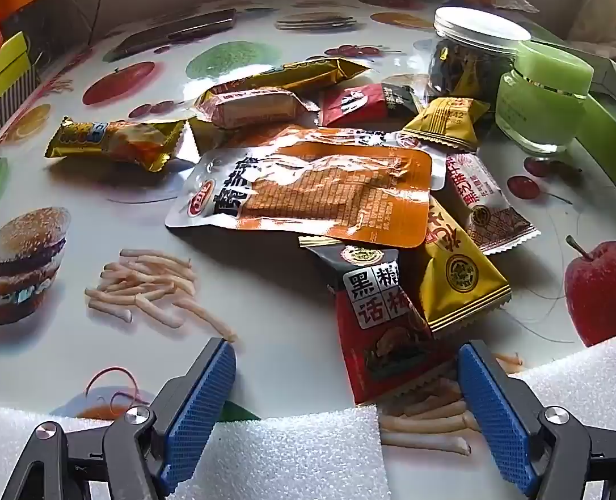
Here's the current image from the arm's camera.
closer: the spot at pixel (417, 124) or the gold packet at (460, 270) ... gold packet at (460, 270)
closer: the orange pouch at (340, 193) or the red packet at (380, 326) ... red packet
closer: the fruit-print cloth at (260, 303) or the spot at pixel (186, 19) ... fruit-print cloth at (260, 303)
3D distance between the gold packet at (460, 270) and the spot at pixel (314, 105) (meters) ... 0.141
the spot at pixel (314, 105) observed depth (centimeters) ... 20.6
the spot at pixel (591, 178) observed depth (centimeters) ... 16.5
